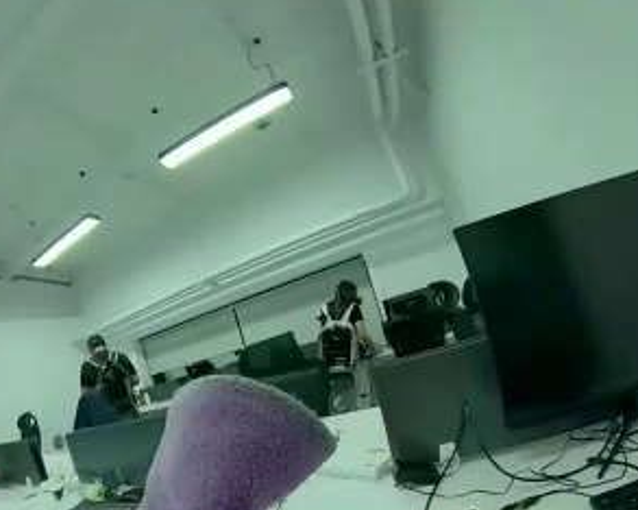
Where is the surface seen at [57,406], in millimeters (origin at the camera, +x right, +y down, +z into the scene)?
(-3539, 1950, 3221)

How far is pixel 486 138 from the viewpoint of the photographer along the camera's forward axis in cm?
224.7

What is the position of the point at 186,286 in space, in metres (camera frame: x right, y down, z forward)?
(-1.543, 0.327, 3.681)

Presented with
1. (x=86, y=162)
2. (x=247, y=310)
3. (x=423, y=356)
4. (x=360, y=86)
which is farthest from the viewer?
(x=247, y=310)

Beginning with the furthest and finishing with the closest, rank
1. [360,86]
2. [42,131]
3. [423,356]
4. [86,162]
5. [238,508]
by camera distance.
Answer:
[360,86] > [86,162] > [42,131] > [423,356] > [238,508]

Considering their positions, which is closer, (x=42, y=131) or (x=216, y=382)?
(x=216, y=382)

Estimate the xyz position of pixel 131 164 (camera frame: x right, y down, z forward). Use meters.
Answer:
(-1.904, -1.070, 3.216)

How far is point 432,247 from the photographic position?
12.227 feet

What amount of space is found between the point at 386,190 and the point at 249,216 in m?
1.518

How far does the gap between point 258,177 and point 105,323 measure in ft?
9.494

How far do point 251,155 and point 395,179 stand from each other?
1587 millimetres

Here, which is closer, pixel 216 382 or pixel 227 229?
pixel 216 382

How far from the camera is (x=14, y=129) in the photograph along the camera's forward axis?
208.1cm

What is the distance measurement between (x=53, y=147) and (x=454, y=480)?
3640 millimetres

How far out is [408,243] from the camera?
12.479 ft

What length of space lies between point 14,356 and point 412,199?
5166mm

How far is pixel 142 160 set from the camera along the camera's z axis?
10.652 feet

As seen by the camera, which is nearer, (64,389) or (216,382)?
(216,382)

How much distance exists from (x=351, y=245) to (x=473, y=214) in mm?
1338

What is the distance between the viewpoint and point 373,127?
3675 mm

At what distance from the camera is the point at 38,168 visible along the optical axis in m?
2.565

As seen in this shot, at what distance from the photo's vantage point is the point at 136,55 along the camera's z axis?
2241mm

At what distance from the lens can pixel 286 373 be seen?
1.471 meters
